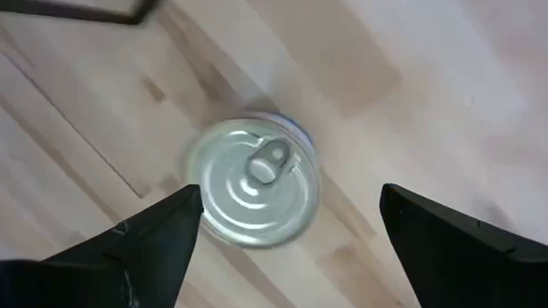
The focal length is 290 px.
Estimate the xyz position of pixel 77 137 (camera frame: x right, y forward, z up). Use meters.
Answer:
(-0.167, 0.241, 0.014)

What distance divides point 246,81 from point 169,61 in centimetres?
5.7

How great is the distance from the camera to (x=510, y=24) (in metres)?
0.155

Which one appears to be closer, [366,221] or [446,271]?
[446,271]

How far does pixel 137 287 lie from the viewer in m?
0.063

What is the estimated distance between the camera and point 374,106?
184 mm

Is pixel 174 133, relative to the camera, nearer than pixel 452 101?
No

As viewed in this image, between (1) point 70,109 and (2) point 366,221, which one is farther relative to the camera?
(1) point 70,109

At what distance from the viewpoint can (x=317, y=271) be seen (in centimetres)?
23.5

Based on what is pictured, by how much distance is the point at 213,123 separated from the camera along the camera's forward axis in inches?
8.30

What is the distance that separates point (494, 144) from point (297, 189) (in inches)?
4.98

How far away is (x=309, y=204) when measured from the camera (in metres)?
0.210

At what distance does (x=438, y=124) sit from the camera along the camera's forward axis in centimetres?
18.0

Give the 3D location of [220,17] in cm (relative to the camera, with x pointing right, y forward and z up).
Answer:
(-3.5, 18.5, 8.8)

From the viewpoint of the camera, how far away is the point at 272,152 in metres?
0.199

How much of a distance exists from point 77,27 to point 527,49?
0.290 metres

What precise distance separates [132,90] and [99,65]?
0.103ft

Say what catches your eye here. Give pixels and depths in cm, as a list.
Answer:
- silver-lidded tin (254, 181): 21.1 cm
